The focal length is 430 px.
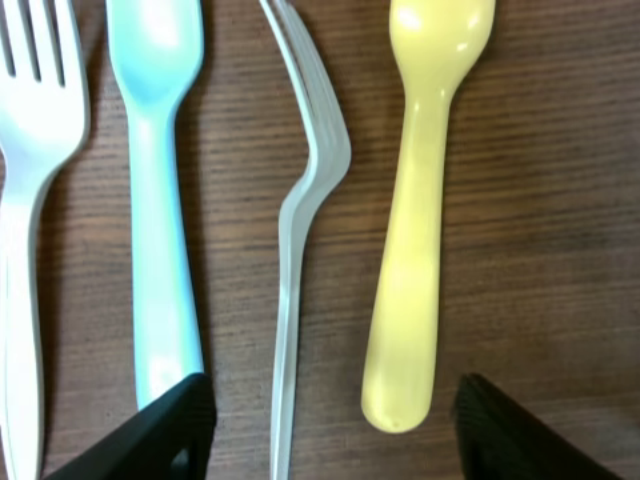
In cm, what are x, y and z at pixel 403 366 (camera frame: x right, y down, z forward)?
(2.5, 3.8, 12.8)

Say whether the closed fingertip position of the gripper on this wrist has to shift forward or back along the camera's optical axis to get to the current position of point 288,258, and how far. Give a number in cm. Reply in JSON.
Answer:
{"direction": "forward", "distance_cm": 3.5}

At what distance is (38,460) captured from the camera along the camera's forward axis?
151 millimetres

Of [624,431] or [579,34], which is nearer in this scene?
[579,34]

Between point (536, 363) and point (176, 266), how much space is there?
116 millimetres

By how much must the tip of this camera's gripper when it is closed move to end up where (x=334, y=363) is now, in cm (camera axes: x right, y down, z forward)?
(0.1, 0.6, 4.4)

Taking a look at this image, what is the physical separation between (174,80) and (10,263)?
7.3cm

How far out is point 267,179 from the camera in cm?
12.7

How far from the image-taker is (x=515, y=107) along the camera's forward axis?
0.390 feet

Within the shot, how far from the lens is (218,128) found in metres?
0.125

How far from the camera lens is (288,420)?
14.3cm

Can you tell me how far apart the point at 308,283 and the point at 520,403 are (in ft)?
0.264

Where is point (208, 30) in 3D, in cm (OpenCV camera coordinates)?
(-3.0, -5.7, 11.9)

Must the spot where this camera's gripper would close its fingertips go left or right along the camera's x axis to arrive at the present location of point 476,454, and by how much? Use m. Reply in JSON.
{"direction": "right", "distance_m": 0.027}

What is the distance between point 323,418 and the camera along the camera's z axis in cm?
14.4

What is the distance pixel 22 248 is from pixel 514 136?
146mm

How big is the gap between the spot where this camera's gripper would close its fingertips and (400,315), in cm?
3.8

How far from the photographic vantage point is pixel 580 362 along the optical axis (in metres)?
0.134

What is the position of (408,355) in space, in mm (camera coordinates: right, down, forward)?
(26, 34, 127)

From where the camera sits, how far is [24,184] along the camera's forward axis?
0.127m

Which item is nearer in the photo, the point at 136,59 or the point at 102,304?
the point at 136,59

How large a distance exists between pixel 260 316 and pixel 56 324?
0.066 metres

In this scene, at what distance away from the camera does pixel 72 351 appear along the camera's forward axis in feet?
0.471

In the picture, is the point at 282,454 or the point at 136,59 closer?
the point at 136,59

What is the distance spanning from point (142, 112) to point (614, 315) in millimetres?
152
